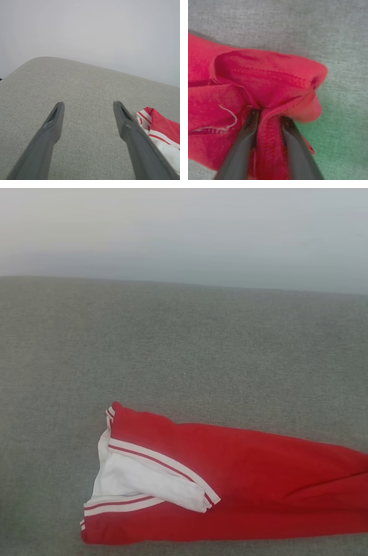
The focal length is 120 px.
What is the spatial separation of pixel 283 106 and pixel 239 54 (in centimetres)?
4.8

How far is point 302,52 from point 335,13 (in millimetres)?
34

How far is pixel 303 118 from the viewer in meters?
0.09

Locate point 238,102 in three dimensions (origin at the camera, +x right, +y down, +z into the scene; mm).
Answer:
(-31, 10, 95)

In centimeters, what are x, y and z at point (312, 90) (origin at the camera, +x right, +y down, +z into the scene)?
(2.3, 0.0, 8.7)

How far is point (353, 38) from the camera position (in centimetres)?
8.7

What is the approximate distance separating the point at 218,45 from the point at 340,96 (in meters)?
0.10

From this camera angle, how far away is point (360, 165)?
0.10m

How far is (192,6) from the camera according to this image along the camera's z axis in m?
0.09

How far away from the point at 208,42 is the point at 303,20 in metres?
0.07

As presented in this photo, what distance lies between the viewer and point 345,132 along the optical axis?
93mm

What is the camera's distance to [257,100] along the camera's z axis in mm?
93

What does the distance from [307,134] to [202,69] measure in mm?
97

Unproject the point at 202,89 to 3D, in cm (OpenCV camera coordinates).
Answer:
(-5.9, 0.0, 9.1)

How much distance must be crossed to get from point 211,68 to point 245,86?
29mm

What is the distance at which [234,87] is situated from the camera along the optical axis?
0.302 ft

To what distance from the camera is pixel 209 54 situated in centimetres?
9.1

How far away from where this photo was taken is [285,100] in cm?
8.9
